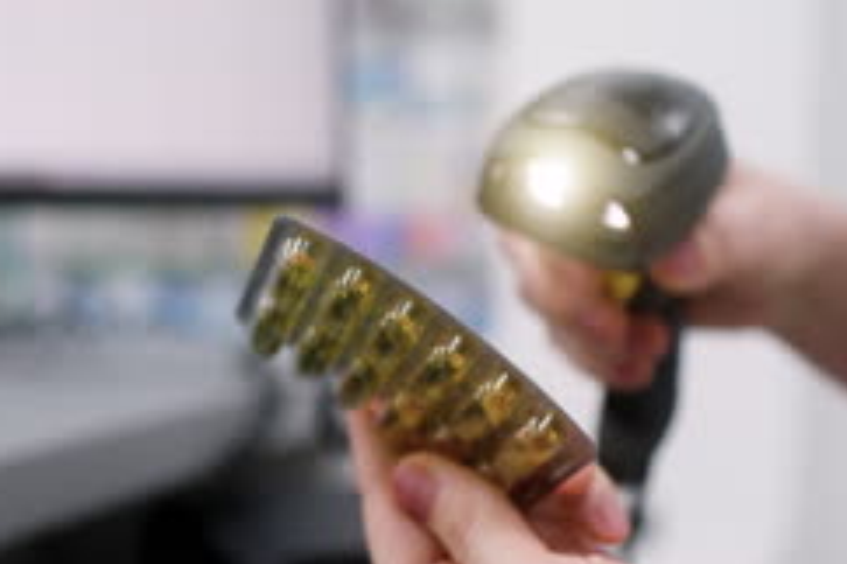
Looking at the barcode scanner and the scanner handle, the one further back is the scanner handle.
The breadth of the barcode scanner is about 0.071 m.
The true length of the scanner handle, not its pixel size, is 0.101 m.
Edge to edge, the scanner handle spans 0.027 m.
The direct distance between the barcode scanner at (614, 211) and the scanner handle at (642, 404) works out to 0.109 m.
